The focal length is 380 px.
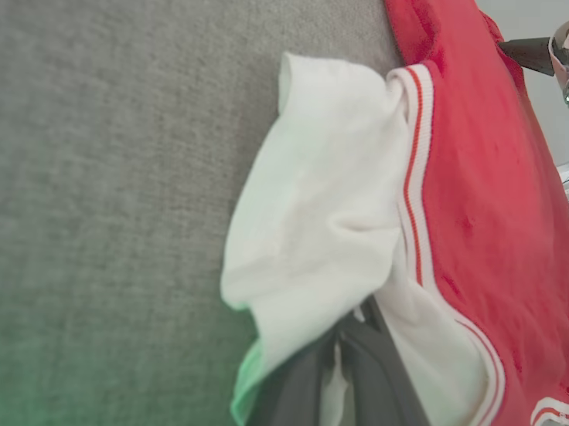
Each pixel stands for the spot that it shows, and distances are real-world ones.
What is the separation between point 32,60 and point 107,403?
58mm

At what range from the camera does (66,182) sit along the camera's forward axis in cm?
6.7

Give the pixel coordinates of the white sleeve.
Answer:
(318, 206)

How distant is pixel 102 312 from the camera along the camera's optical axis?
0.224ft

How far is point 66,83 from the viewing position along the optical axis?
0.069m

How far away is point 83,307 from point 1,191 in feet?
0.070

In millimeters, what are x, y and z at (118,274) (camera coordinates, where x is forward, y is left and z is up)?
(70, 28, -11)

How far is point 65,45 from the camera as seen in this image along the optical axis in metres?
0.070

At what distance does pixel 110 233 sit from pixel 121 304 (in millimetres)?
12

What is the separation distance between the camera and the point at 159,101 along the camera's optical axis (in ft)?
0.258

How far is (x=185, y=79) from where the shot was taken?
0.083 metres

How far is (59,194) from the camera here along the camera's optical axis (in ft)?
0.218

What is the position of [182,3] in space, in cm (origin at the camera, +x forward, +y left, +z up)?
(8.5, 2.2, 4.5)

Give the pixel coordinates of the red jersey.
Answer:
(497,213)

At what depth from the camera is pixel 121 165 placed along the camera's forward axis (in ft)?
0.238

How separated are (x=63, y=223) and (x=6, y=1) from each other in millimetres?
37
